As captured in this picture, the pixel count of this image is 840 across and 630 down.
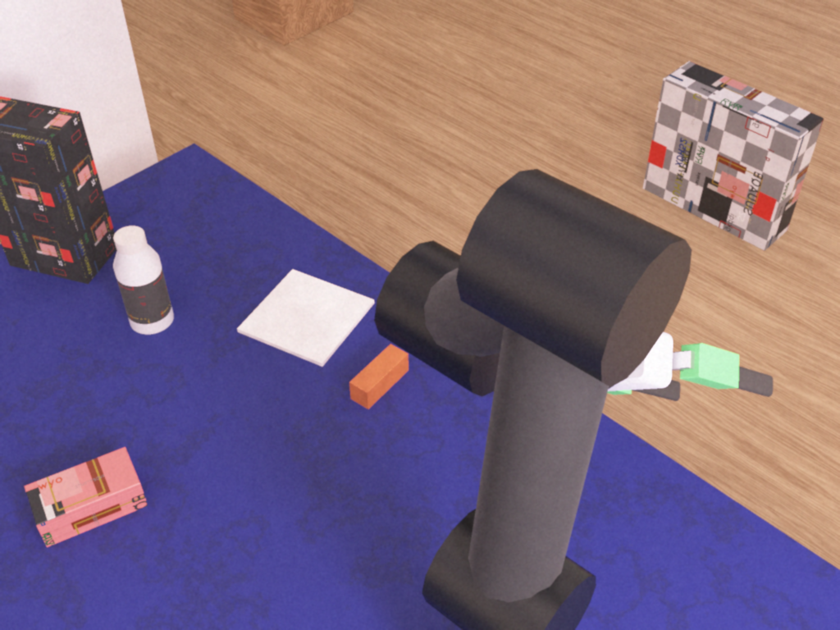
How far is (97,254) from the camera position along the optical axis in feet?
3.687

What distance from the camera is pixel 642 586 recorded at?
0.849 meters

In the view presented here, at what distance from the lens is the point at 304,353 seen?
1.037m

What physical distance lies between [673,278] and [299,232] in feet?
2.527

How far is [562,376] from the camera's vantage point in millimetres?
478

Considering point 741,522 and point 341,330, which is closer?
point 741,522

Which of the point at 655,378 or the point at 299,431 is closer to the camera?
the point at 655,378

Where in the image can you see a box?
[85, 496]

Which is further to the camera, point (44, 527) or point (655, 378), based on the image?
point (44, 527)

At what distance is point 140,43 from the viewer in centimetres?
291.4

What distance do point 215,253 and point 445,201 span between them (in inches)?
50.22

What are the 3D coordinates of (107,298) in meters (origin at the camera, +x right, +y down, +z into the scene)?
(-0.343, -0.018, 1.105)

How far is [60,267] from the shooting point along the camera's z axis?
111.5cm

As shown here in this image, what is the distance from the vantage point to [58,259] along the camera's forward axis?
110.6 centimetres

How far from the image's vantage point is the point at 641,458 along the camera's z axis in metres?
0.945

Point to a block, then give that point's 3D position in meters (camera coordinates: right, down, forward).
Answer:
(379, 376), at (-0.040, 0.060, 0.986)

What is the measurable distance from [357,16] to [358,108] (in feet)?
1.625

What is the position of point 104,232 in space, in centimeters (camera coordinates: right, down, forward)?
(-35.4, -9.3, 112.9)

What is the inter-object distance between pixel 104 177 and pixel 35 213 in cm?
34.3
